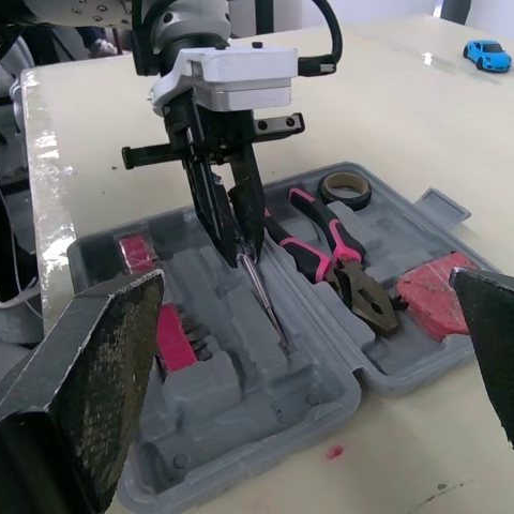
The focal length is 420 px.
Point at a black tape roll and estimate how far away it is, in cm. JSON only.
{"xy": [345, 191], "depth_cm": 35.4}
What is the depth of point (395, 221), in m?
0.33
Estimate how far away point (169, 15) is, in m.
0.24
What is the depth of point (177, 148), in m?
0.25
